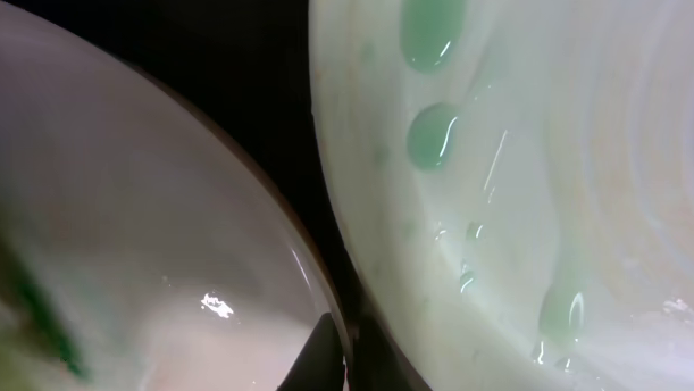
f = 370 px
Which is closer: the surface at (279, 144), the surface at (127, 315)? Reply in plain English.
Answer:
The surface at (279, 144) is nearer.
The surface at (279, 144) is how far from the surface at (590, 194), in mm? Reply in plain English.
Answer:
I'd say 70 mm.
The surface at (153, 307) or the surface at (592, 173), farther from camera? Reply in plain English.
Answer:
The farther one is the surface at (153, 307).
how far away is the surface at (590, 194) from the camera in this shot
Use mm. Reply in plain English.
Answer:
It's about 78 mm away.
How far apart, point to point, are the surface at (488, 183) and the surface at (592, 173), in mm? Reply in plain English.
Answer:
Best guess: 21 mm.
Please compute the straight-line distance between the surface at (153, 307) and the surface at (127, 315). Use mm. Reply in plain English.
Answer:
Approximately 10 mm.
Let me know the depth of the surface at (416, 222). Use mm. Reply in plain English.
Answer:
89 mm or so.
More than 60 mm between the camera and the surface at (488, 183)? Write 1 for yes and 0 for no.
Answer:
1
